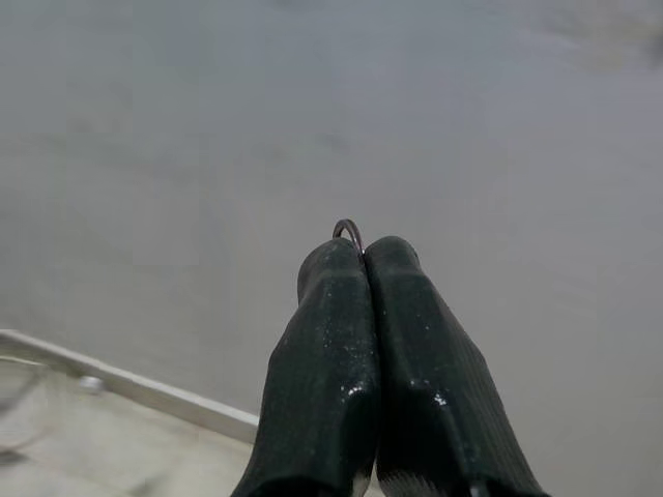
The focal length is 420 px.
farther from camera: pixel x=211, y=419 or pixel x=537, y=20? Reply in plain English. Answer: Of the two, pixel x=211, y=419 and pixel x=537, y=20, the farther is pixel x=211, y=419.
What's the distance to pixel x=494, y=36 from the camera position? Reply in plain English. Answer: The estimated depth of pixel x=494, y=36 from the camera is 0.413 metres.
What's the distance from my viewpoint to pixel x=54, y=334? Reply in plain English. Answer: Pixel x=54, y=334 sits 0.953 metres from the camera.
